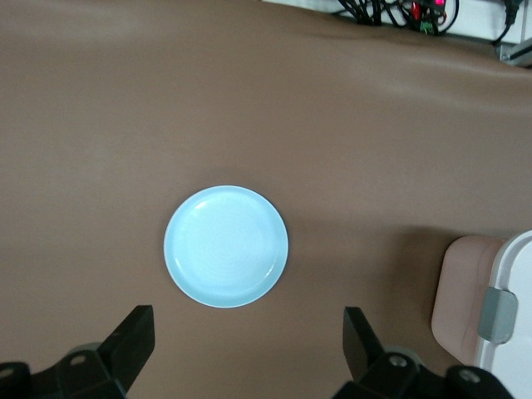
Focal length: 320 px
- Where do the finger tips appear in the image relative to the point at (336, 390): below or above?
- Above.
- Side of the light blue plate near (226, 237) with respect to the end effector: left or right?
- Left.
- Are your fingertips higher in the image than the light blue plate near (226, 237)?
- No.
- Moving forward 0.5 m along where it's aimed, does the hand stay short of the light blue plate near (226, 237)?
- No.
